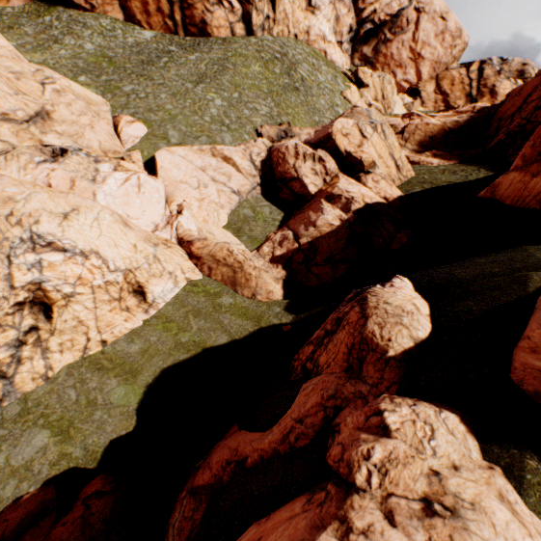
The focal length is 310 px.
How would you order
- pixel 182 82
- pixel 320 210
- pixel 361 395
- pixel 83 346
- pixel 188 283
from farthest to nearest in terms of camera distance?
pixel 182 82
pixel 320 210
pixel 188 283
pixel 83 346
pixel 361 395

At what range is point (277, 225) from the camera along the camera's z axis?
24622 mm

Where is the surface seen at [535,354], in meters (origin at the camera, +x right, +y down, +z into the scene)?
(5.21, 1.65, 5.90)

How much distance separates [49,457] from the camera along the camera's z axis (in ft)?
39.3

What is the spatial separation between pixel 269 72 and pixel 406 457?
43.4 meters

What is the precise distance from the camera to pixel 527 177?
17329 millimetres

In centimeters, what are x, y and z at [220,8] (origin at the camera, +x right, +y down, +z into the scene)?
(-626, -3300, 3922)

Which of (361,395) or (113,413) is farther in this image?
(113,413)

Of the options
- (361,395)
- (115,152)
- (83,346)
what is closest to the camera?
(361,395)

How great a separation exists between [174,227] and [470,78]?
65.9 meters

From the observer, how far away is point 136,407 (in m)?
13.5

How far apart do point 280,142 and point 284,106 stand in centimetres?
864

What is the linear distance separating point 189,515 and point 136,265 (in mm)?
11531

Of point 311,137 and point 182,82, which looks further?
point 182,82

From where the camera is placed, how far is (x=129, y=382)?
14312 mm

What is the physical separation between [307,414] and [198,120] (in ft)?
95.4

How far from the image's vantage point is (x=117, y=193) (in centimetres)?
1872

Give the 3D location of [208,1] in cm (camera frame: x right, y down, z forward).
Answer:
(-758, -3322, 3855)

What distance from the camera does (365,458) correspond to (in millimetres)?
5032

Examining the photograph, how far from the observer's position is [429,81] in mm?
59200

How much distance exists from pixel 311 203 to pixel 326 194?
4.49 ft

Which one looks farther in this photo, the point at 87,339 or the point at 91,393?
the point at 87,339

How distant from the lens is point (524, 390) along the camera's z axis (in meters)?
5.82
